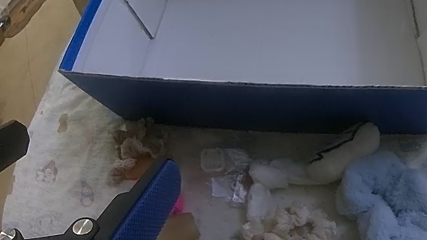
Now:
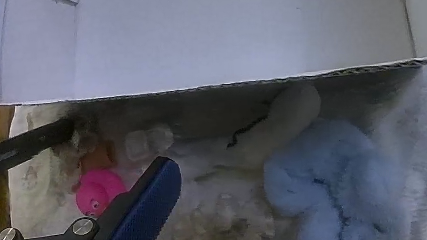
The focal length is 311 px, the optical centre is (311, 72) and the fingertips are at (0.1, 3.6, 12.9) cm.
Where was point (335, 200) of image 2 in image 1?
[389, 201]
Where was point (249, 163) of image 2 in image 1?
[326, 175]
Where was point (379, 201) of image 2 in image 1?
[424, 194]
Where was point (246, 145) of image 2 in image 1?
[329, 159]
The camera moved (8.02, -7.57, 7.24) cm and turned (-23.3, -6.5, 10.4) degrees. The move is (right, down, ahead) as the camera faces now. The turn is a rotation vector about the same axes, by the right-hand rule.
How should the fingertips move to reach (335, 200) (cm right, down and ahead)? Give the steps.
Same point in image 1: (389, 201)
Lens distortion: noticeable, but triangulation still works here
Without the rotation = (389, 201) rotated by (23.3, 6.5, -10.4) degrees = (431, 52)
Disparity in y = 52 - 200 = -148 px
Pixels from centre = 52 - 72 = -20 px
Depth = (focal length × move down - pixels from centre × move ahead) / disparity = (311 × (-7.57) - (-20) × 7.24) / (-148) = (-2354.27 - (-144.8)) / (-148) = -2209.47 / (-148) = 14.9 cm
Right of the camera ≈ 1.2 cm
Down from the camera ≈ 6.5 cm
From the fingertips = (right, down, depth) - fingertips = (1.2, 6.5, 14.9) - (0.1, 3.6, 12.9) = (1.1, 2.9, 2.0) cm
Between the fingers? no
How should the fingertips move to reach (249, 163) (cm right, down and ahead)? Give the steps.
Same point in image 1: (326, 175)
Lens distortion: small
Without the rotation = (326, 175) rotated by (23.3, 6.5, -10.4) degrees = (367, 39)
Disparity in y = 39 - 163 = -124 px
Pixels from centre = 39 - 72 = -33 px
Depth = (focal length × move down - pixels from centre × move ahead) / disparity = (311 × (-7.57) - (-33) × 7.24) / (-124) = (-2354.27 - (-238.92)) / (-124) = -2115.35 / (-124) = 17.1 cm
Right of the camera ≈ -3.5 cm
Down from the camera ≈ 5.2 cm
From the fingertips = (right, down, depth) - fingertips = (-3.5, 5.2, 17.1) - (0.1, 3.6, 12.9) = (-3.6, 1.6, 4.2) cm
Between the fingers? no
